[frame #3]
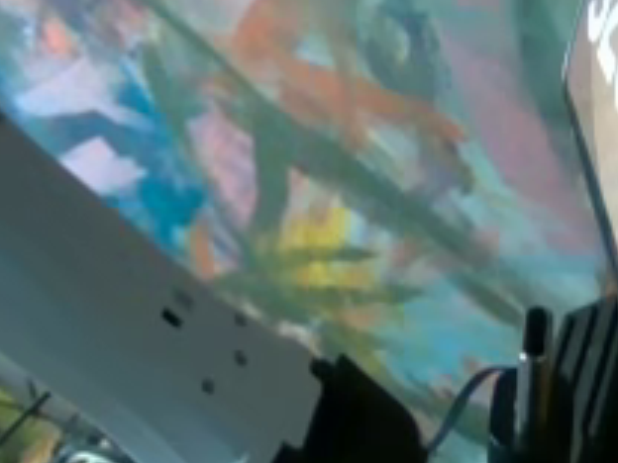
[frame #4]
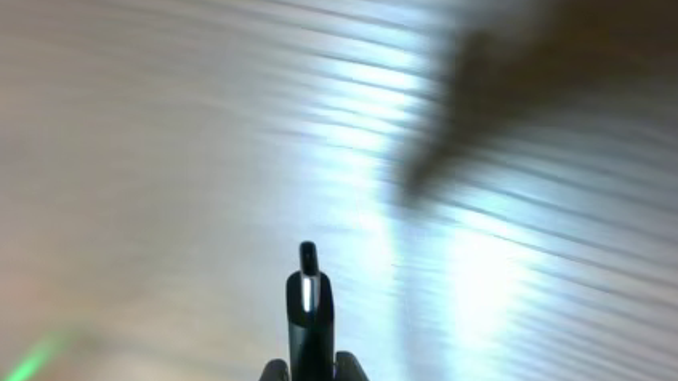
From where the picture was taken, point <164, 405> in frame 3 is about 13.8 in away.
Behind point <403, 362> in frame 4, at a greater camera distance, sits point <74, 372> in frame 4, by 3.7 in.
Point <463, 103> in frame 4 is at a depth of 3.6 in.
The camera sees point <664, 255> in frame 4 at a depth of 3.7 in.
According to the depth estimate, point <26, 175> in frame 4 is 6.1 in from the camera.
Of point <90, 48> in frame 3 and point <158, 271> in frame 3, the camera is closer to point <158, 271> in frame 3.
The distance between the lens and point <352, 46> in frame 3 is 40.1 in.
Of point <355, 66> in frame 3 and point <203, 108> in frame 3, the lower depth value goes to point <355, 66> in frame 3.
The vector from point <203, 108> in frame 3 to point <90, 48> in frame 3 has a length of 5.8 in.
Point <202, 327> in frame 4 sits 6.5 in from the camera.
